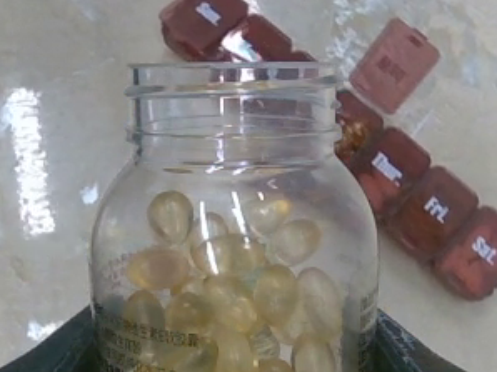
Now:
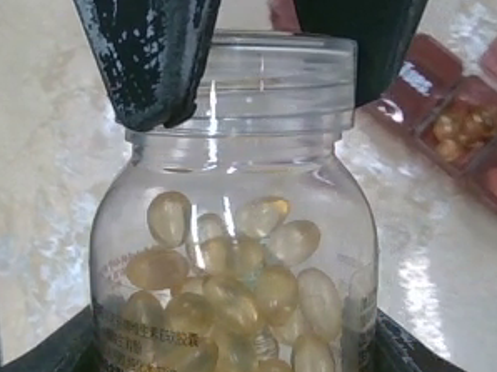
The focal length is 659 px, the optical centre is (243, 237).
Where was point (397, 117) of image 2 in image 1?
hidden
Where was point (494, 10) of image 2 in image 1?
[364, 35]
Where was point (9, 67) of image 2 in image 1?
out of view
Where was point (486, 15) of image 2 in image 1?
[356, 39]
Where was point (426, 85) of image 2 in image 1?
hidden
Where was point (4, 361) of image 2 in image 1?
out of view
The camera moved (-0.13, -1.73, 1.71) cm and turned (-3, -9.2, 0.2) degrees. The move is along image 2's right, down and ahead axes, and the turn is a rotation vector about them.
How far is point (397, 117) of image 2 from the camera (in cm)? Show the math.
Match in image 1: hidden, so can't triangulate
Depth by eye ~ 28.1 cm
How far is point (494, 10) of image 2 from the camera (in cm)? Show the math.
Match in image 1: (364, 35)
Lens distortion: small
With the camera's turn undone = (364, 35) rotated by (3, 9.2, -0.2) degrees = (480, -14)
Parallax in y = -14 - 10 = -24 px
Pixels from centre = -14 - 237 = -251 px
Depth = (focal length * move down - pixels from centre * move ahead) / parallax = (659 * (-1.73) - (-251) * 1.71) / (-24) = (-1140.07 - (-429.21)) / (-24) = -710.86 / (-24) = 29.6 cm
